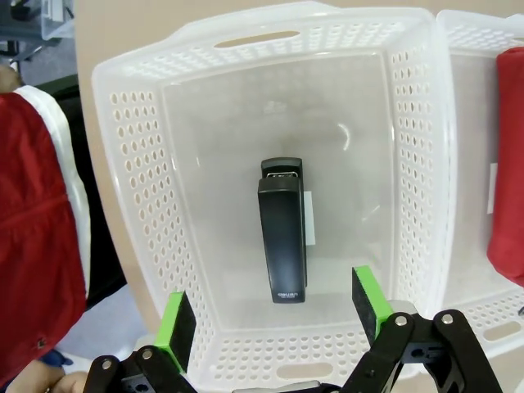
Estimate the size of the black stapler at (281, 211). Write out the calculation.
Actual span ≈ 11.8 cm
Endpoints: (279, 157), (286, 303)
Apparent span = √((286 − 279)² + (303 − 157)²) = 146 px
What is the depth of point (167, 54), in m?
0.160
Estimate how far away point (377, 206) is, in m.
0.241
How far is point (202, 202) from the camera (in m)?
0.257
